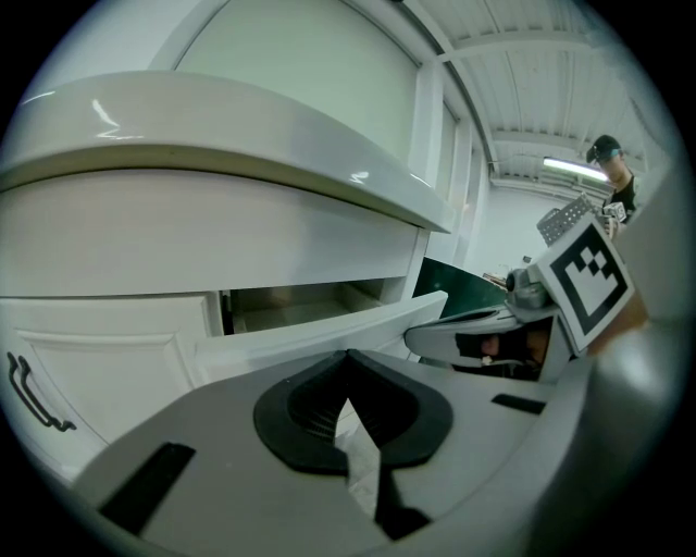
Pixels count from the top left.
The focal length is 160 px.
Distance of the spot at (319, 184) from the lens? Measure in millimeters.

About 118 millimeters.

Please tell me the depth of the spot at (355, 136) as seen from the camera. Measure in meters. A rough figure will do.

About 0.10 meters.

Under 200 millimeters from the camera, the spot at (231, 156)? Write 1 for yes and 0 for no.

1

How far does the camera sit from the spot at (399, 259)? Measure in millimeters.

About 252 millimeters.

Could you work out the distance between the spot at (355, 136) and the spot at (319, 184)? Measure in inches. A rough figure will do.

About 2 inches.

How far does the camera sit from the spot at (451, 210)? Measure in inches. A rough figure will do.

About 10 inches.

